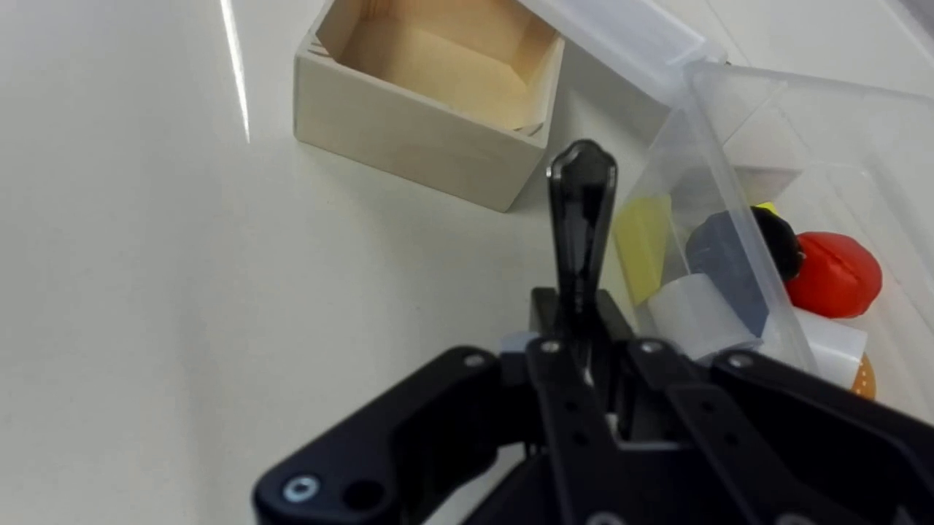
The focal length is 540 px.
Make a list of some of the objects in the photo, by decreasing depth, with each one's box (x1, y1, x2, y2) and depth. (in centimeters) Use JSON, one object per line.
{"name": "wooden box", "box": [294, 0, 564, 211], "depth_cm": 35.7}
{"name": "clear plastic container", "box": [613, 63, 934, 421], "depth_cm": 34.6}
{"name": "translucent plastic lid", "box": [520, 0, 725, 106], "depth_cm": 34.5}
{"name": "red toy", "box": [785, 232, 882, 318], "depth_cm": 31.9}
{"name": "orange toy cookie", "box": [851, 354, 876, 400], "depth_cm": 31.8}
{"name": "yellow block", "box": [612, 195, 671, 306], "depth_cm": 31.0}
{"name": "white cylinder", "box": [647, 273, 760, 360], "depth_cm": 28.1}
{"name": "white cylinder", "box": [762, 308, 868, 389], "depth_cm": 27.8}

